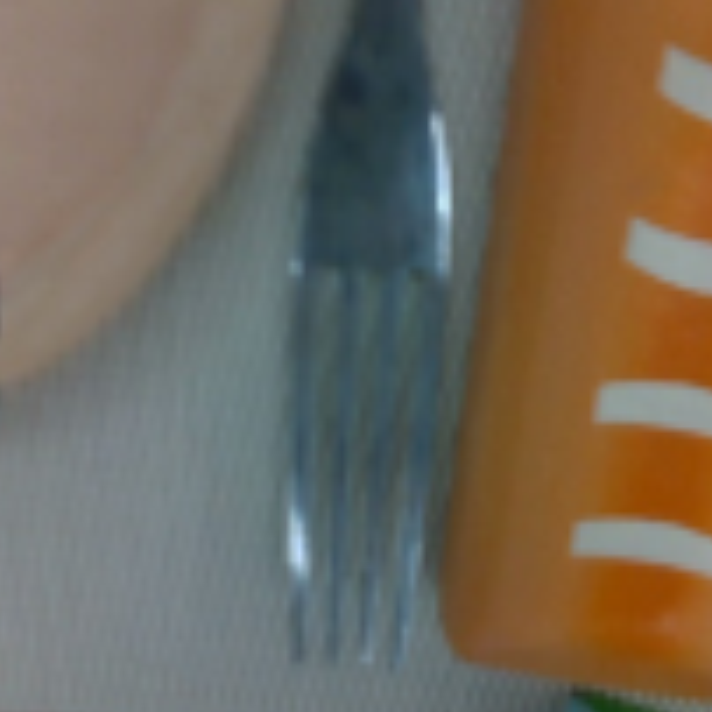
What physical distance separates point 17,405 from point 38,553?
0.077ft

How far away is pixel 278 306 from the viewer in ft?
0.515

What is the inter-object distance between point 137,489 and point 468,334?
0.068 m

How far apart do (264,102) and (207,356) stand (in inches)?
1.44

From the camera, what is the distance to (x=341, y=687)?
17.6cm

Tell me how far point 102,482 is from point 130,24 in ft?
0.213

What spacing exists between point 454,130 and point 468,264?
0.059ft

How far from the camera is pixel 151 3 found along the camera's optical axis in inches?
5.55

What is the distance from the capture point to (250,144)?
0.150 meters

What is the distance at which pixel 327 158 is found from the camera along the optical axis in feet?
0.478

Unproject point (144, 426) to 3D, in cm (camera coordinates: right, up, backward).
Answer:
(-4.0, -1.0, -16.4)

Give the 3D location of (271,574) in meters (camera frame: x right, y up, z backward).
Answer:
(-0.017, -0.033, -0.171)

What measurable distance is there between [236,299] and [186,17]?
37 millimetres

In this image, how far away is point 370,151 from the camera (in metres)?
0.144

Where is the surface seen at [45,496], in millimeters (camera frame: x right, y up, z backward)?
(-60, -20, -168)

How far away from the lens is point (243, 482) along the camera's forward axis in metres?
0.166

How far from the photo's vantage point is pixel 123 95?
0.144m

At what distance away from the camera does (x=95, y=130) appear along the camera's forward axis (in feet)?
0.479
